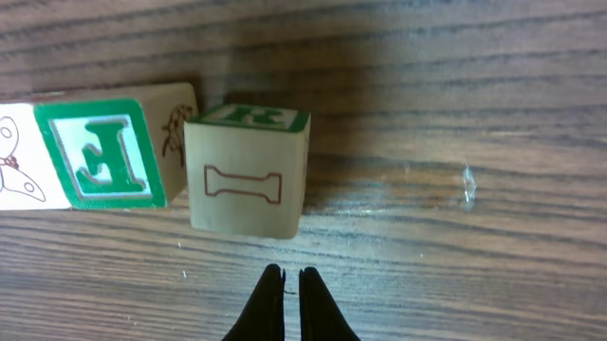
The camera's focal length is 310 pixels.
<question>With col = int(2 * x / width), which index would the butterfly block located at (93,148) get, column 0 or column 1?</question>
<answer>column 0</answer>
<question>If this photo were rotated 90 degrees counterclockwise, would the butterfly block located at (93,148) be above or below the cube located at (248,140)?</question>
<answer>below</answer>
